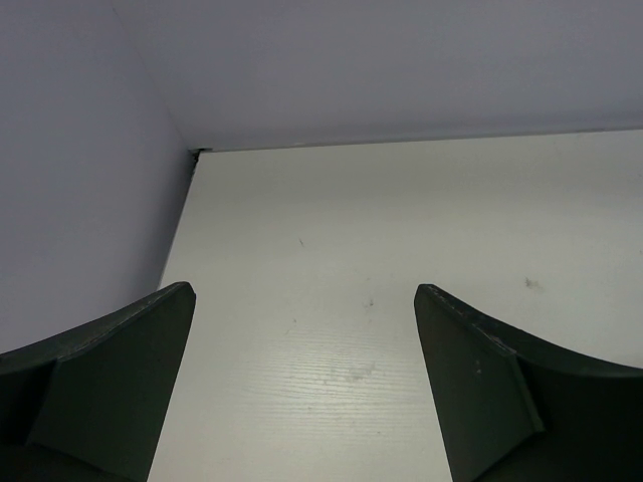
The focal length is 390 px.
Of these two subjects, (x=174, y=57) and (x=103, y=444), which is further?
(x=174, y=57)

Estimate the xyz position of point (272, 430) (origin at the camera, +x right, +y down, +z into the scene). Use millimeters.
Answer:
(-47, 195, 415)

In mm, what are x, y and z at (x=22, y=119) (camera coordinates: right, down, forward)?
(-279, -120, 368)

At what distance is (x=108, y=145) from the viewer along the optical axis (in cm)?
48.8

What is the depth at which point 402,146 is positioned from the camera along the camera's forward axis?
2.040 feet

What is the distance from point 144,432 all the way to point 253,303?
0.396 m

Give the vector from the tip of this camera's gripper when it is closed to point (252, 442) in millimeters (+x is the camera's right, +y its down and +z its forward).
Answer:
(-62, 189, 261)

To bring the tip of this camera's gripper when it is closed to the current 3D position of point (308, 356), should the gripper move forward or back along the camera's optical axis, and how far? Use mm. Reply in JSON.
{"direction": "forward", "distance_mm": 304}

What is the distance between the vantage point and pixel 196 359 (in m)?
0.471

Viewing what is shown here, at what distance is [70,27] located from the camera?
0.429m

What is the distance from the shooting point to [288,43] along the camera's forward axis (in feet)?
1.733

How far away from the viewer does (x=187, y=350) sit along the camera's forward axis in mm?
480

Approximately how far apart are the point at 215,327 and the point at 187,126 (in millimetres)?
358

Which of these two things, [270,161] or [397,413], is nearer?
[397,413]

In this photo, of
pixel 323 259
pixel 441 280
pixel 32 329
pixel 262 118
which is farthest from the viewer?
pixel 262 118

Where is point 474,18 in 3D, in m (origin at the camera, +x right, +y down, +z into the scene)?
(0.196, -0.284, 0.483)

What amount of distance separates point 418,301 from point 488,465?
0.066 meters

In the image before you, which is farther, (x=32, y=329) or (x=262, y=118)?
(x=262, y=118)

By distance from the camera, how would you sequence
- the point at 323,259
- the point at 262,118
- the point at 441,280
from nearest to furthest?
1. the point at 441,280
2. the point at 323,259
3. the point at 262,118

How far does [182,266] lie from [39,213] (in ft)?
0.649

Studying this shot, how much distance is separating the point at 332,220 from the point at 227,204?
0.553 ft

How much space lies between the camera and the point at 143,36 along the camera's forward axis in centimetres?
53.2

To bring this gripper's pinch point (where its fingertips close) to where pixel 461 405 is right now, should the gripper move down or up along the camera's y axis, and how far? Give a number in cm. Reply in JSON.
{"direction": "down", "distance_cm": 2.5}

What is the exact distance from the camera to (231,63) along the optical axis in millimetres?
558

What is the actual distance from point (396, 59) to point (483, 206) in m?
0.234

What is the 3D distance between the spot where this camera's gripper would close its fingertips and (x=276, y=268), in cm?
38.2

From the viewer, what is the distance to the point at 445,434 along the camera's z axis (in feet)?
0.379
